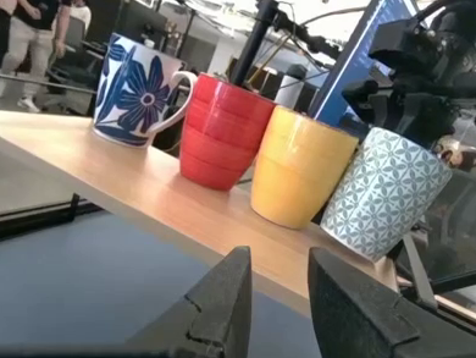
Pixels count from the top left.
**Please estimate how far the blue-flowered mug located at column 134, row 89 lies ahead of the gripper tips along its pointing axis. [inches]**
roughly 13.2 inches

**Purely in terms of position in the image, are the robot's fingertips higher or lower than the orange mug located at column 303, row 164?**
lower

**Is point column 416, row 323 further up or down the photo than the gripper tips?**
down

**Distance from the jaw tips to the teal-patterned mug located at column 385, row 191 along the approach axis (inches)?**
roughly 8.6 inches

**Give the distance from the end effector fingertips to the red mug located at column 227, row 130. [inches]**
roughly 11.3 inches

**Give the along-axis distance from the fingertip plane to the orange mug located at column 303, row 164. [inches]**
roughly 9.7 inches

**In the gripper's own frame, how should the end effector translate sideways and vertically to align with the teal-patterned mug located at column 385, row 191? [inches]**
4.2 inches right, then 2.2 inches down

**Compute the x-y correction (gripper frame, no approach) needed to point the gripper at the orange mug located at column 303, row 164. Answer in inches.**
1.6 inches right, then 1.6 inches down

